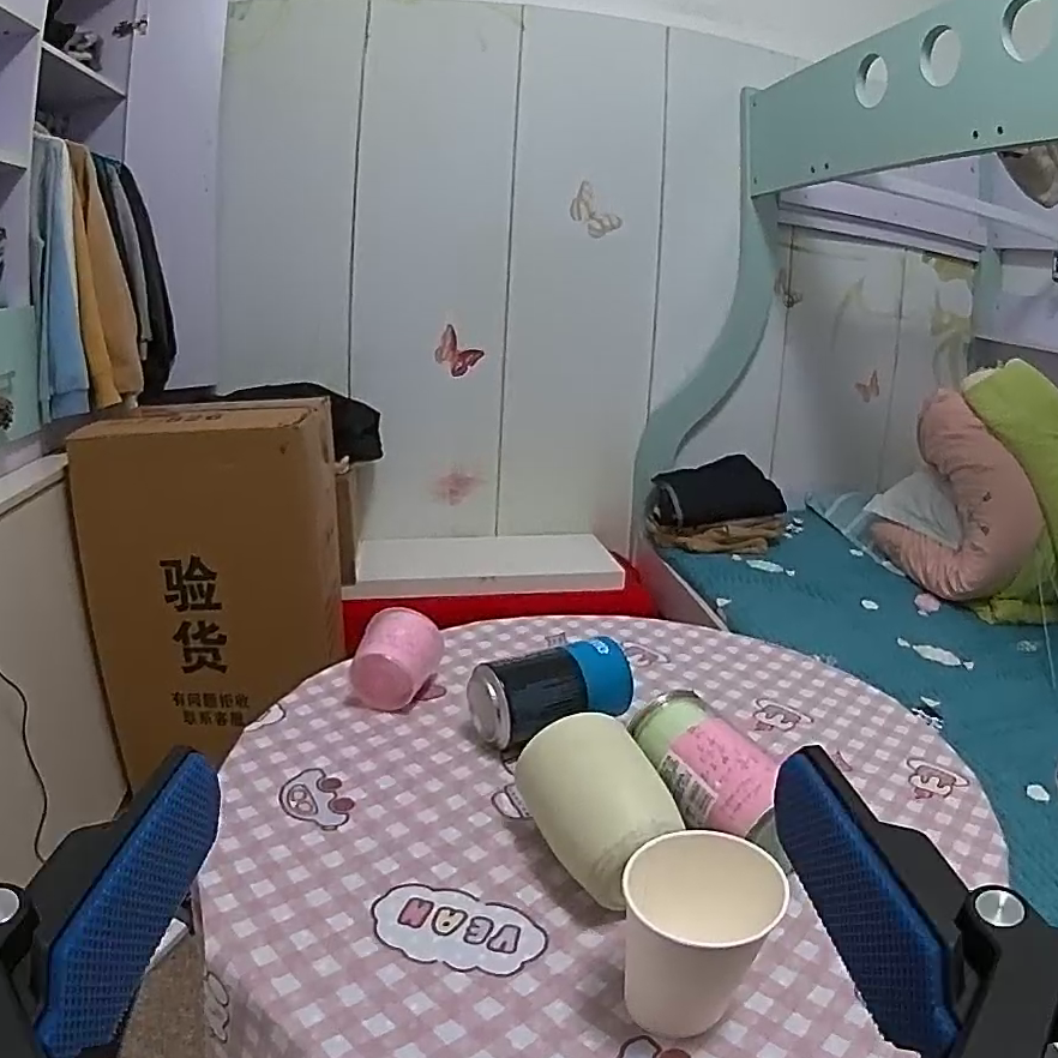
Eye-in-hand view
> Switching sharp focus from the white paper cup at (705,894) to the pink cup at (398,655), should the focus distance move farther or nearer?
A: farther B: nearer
A
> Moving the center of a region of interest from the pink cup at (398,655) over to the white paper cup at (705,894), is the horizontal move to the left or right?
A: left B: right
B
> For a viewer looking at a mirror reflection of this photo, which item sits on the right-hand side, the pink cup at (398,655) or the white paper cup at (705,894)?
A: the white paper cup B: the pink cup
B
